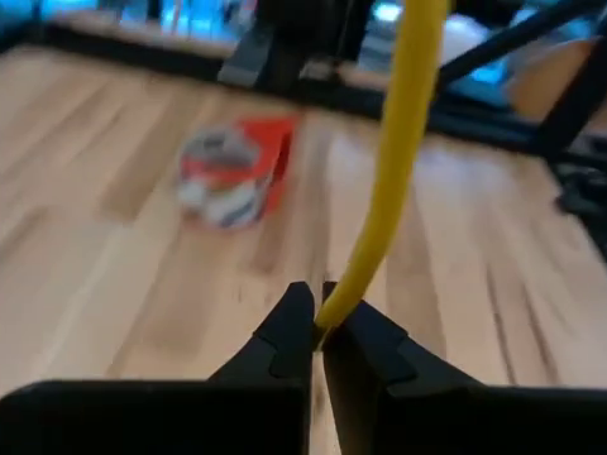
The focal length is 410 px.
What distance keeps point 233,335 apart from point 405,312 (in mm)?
138

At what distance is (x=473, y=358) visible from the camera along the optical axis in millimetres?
314

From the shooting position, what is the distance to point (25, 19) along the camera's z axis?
55.4cm

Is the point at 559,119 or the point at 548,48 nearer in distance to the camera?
the point at 559,119

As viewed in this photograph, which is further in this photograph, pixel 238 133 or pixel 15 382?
pixel 238 133

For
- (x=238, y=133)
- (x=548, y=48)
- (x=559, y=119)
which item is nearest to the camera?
(x=238, y=133)

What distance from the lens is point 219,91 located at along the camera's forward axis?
544mm

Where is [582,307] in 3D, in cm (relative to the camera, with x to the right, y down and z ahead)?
(24.3, 7.1, 37.8)

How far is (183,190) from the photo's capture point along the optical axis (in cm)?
33.9

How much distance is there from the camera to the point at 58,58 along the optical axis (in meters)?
0.53

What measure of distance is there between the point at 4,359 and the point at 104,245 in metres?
0.11

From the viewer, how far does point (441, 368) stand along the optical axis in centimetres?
6.4

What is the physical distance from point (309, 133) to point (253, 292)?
260 mm

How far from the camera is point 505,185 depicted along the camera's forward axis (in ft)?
1.67

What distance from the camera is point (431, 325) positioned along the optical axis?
1.074ft

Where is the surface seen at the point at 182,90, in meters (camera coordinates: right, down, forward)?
(-0.160, -0.181, 0.529)

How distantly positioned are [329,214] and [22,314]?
0.27 meters

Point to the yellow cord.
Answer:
(391, 177)
